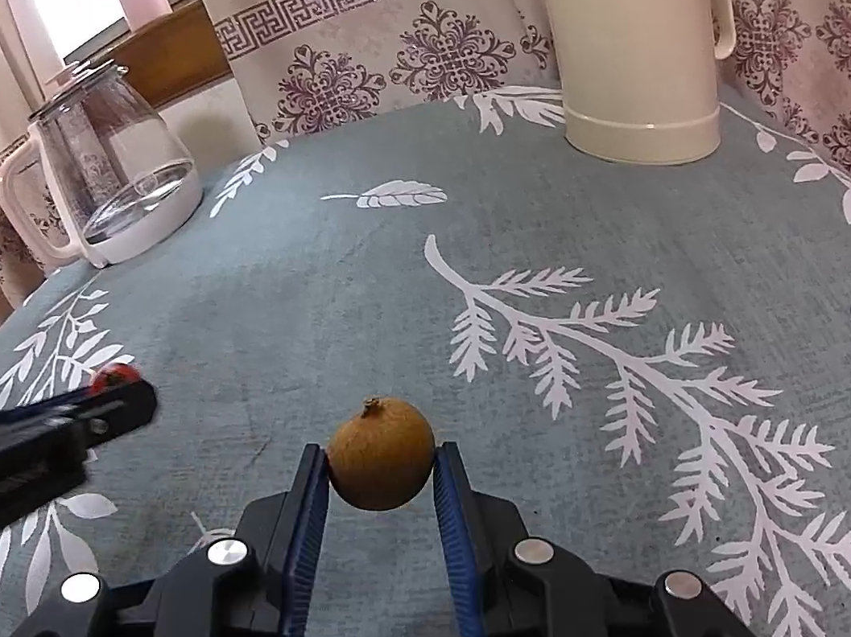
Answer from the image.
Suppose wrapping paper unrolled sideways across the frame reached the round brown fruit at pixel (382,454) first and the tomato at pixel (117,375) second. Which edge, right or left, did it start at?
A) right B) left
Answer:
A
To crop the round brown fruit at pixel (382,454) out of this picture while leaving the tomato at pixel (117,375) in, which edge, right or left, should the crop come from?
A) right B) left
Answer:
A
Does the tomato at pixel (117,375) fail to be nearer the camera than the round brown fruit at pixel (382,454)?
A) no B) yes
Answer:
B
